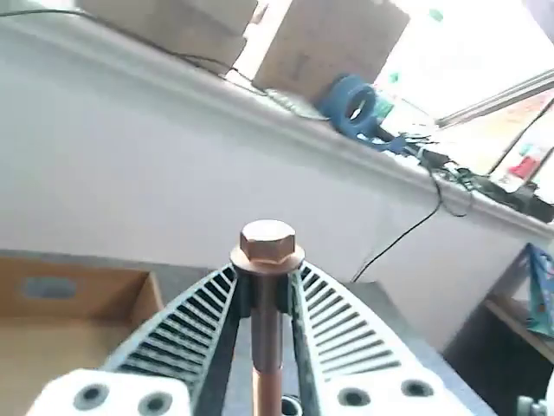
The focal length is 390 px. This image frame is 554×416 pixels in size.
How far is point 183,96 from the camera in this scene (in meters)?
0.438

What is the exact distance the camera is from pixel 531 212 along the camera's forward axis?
0.955 m

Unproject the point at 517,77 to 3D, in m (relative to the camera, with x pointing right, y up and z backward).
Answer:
(0.616, 0.333, -0.998)

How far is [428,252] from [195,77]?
2.157ft

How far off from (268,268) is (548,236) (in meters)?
1.253

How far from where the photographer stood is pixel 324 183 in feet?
1.994

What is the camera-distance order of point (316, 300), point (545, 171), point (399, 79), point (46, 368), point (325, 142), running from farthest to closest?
point (399, 79) > point (545, 171) > point (325, 142) > point (46, 368) > point (316, 300)

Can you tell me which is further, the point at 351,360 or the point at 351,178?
the point at 351,178

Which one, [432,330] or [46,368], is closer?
[46,368]

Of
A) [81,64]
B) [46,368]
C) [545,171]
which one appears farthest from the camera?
[545,171]

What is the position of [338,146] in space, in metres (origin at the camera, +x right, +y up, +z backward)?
(0.088, 0.087, -0.554)

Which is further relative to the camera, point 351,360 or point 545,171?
point 545,171

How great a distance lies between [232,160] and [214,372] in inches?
17.22

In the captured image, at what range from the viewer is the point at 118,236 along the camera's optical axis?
1.621ft

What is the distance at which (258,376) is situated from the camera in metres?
0.135

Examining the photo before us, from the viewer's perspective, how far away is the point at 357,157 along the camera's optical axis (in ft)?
1.913

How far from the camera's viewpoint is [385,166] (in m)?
0.626

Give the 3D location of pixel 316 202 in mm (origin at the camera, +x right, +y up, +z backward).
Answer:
(65, 9, -623)

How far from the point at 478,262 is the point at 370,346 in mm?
1038

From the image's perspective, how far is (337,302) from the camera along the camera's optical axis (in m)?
0.103

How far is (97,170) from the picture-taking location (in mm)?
440

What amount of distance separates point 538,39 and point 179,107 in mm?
914

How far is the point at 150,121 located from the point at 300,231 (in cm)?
30.5
